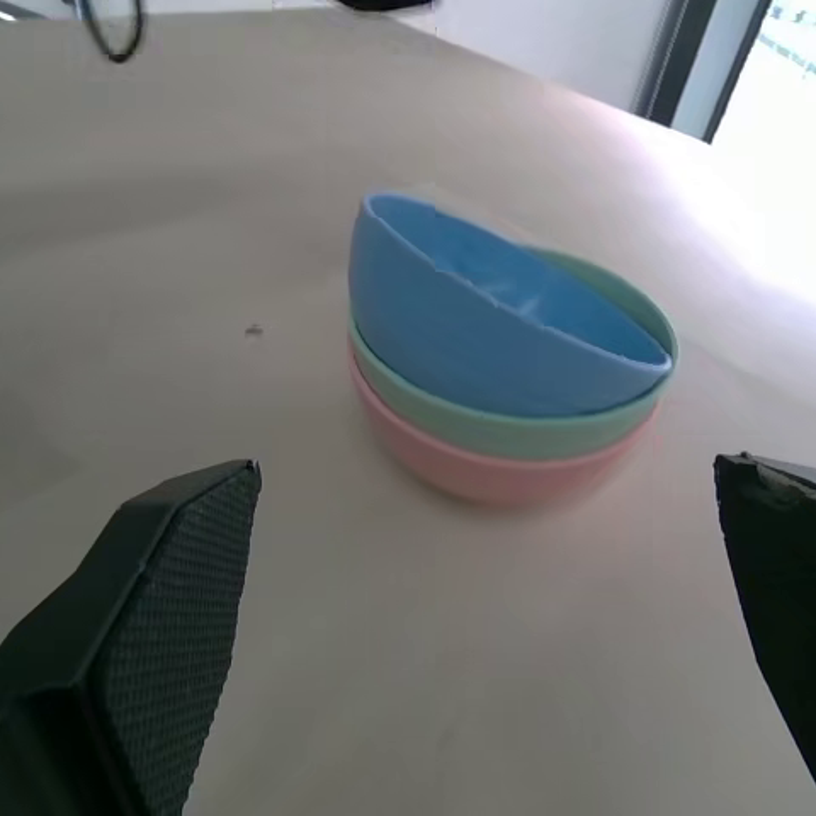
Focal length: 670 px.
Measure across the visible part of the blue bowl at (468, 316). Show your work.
Actual size ~ 12.3 cm
Endpoints: (351, 261), (638, 396)
Size in the image = sqrt((638 - 351)**2 + (396 - 261)**2) = 317 px
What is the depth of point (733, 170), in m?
0.72
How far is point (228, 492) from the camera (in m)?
0.09
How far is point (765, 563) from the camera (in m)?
0.09
